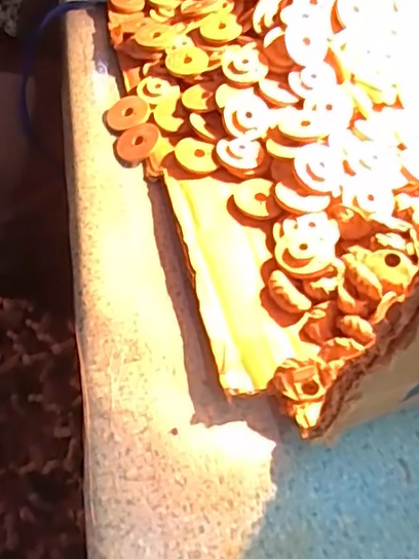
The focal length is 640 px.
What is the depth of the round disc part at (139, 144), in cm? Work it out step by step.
Edges: (118, 159), (156, 126)
True size ≈ 3.0 cm
Apparent size = √((156 − 118)² + (159 − 126)²) = 50 px
Distance = focal length × true size / apparent size = 640 × 3.0 / 50 = 38.4 cm
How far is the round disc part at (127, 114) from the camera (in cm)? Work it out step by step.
Edges: (104, 122), (147, 104)
True size ≈ 3.0 cm
Apparent size = √((147 − 104)² + (122 − 104)²) = 47 px
Distance = focal length × true size / apparent size = 640 × 3.0 / 47 = 40.9 cm
